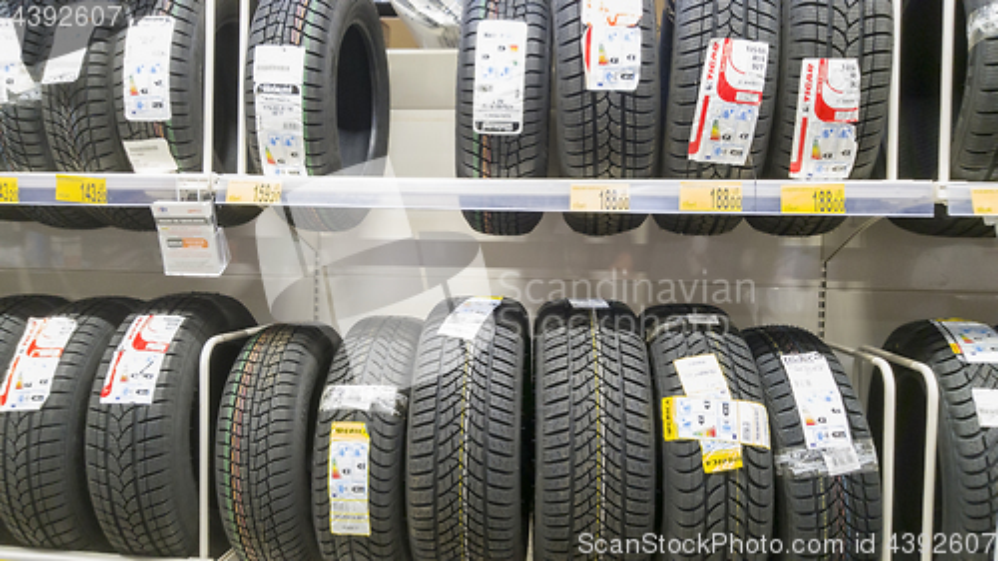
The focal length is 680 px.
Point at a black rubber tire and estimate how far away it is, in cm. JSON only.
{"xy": [154, 438], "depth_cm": 135.4}
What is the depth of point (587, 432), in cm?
125.6
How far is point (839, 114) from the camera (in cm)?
125.8
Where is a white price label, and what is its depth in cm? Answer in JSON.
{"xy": [729, 100], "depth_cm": 125.4}
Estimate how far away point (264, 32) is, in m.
1.322
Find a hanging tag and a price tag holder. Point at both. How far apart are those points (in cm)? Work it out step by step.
Hanging tag: pixel (280, 108), depth ≈ 131.1 cm
Price tag holder: pixel (190, 238), depth ≈ 134.9 cm
Gap in the image plane ≈ 31.2 cm
Depth gap = 134.9 - 131.1 = 3.8 cm
Total distance = √(gap in the image plane² + depth gap²) = √(31.2² + 3.8²) = 31.4 cm
